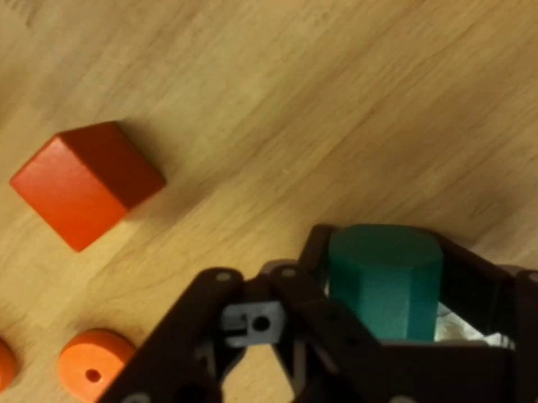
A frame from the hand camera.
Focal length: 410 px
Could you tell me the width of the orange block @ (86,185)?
41 millimeters

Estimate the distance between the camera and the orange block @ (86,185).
132 millimeters

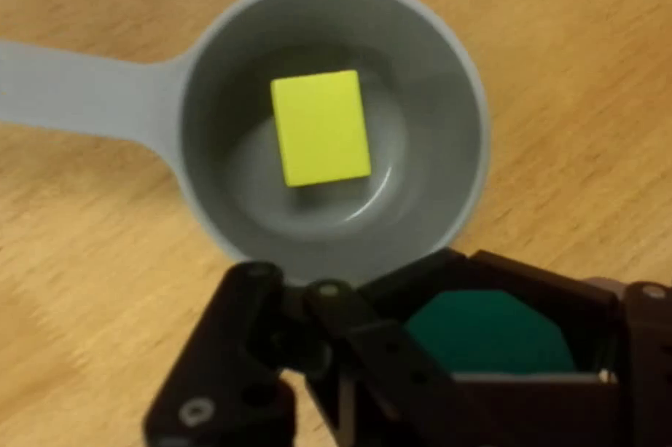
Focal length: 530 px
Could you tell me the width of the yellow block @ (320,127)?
27 millimeters

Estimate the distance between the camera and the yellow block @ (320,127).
164 millimeters

